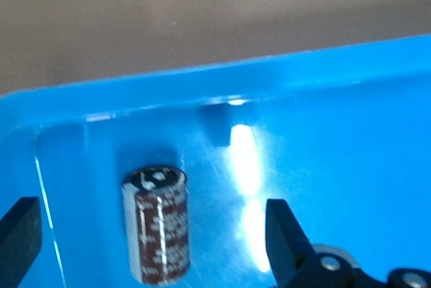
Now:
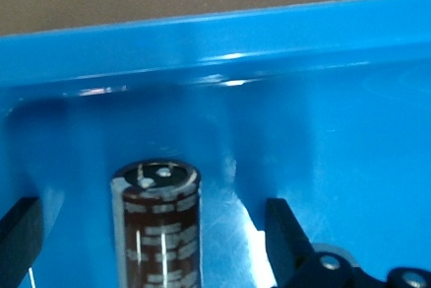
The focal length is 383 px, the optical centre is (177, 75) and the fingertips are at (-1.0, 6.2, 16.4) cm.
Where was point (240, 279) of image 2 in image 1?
[216, 252]
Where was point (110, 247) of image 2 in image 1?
[122, 232]
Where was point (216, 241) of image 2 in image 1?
[198, 224]
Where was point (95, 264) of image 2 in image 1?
[109, 246]
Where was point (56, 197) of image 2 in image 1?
[77, 198]
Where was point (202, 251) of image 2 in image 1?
[189, 231]
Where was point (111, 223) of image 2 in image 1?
[122, 215]
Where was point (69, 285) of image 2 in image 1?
[90, 262]
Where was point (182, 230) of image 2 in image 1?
[178, 217]
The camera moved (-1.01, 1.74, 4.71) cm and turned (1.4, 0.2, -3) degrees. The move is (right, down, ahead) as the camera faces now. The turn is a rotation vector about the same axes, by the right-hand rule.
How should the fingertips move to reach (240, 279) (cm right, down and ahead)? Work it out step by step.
Match in image 1: (216, 252)
Lens distortion: small
Corrected for the turn = (216, 252) rotated by (-1.4, -0.2, 3) degrees = (205, 265)
Parallax in x = 205 - 240 = -35 px
Pixels from centre = 205 - 177 = 28 px
Depth = (focal length * move right - pixels from centre * move ahead) / parallax = (383 * (-1.01) - 28 * 4.71) / (-35) = (-386.83 - 131.88) / (-35) = -518.71 / (-35) = 14.8 cm
Right of the camera = (x - centre x) * depth / focal length = (240 - 177) * 14.8 / 383 = 2.4 cm
Down from the camera = (y - centre y) * depth / focal length = (279 - 75) * 14.8 / 383 = 7.9 cm
From the fingertips = (right, down, depth) - fingertips = (2.4, 7.9, 14.8) - (-1.0, 6.2, 16.4) = (3.4, 1.7, -1.6) cm
Between the fingers? maybe
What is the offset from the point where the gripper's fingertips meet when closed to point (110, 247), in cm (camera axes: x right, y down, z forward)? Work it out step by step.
Match in image 1: (122, 232)
Lens distortion: small
Corrected for the turn = (122, 232) rotated by (-1.4, -0.2, 3) degrees = (112, 240)
Parallax in y = 240 - 247 = -7 px, too small to triangulate
Depth ≈ 14.9 cm
Right of the camera = (x - centre x) * depth / focal length = (110 - 177) * 14.9 / 383 = -2.6 cm
Down from the camera = (y - centre y) * depth / focal length = (247 - 75) * 14.9 / 383 = 6.7 cm
From the fingertips = (right, down, depth) - fingertips = (-2.6, 6.7, 14.9) - (-1.0, 6.2, 16.4) = (-1.6, 0.5, -1.5) cm
Between the fingers? yes
